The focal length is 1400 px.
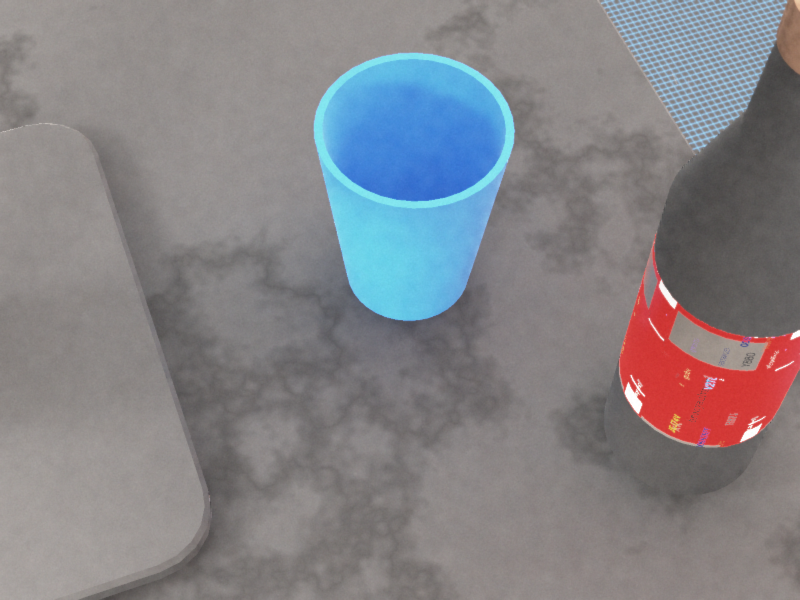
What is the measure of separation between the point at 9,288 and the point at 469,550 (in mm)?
212

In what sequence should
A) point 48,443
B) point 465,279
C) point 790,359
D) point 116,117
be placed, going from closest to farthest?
point 790,359 → point 48,443 → point 465,279 → point 116,117

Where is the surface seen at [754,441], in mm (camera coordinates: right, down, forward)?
(129, 51, 508)

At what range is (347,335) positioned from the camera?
22.33 inches

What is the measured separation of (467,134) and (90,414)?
0.592 ft

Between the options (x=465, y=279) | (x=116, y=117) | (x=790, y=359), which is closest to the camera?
(x=790, y=359)

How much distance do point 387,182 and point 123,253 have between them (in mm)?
112

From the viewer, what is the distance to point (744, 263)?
411 mm

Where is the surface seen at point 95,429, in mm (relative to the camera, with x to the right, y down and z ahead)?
(-115, 49, 531)

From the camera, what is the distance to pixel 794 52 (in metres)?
0.359

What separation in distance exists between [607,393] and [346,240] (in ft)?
0.395

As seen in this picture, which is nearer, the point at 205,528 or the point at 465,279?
the point at 205,528

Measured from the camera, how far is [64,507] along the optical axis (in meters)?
0.513

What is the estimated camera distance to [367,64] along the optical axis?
52.5 centimetres

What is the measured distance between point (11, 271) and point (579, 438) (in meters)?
0.238

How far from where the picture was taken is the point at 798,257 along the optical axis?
1.336 ft

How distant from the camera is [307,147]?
0.619 meters

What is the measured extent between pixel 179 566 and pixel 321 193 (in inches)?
7.06

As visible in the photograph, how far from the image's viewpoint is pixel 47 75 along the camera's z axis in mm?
639

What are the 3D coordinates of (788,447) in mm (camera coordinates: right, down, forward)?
(151, 57, 544)

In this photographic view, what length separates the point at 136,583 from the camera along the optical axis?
1.650 ft

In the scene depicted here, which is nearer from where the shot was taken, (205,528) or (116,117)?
(205,528)
